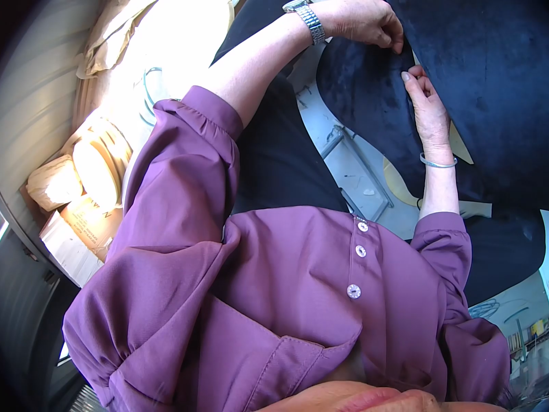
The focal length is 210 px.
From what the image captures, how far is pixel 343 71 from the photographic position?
1.108 ft

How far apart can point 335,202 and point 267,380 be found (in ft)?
0.967

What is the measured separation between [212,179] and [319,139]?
20.24 inches

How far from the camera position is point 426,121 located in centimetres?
22.5

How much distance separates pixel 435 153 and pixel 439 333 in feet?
0.805

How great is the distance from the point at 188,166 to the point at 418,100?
0.312 m

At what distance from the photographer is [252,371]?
0.302 ft

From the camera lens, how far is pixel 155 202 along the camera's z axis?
0.503 ft

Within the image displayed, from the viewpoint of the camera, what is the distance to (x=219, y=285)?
0.466ft

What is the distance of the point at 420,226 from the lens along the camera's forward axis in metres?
0.279

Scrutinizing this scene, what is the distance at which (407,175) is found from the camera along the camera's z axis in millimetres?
406

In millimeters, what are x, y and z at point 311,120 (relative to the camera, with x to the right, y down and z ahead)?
(111, -270, 617)

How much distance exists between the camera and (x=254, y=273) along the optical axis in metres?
0.158

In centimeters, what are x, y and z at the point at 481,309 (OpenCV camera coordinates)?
(185.7, 94.1, 101.3)

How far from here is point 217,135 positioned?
8.03 inches

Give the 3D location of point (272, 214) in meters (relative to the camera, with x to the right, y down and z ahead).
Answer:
(-0.002, 0.010, 0.228)
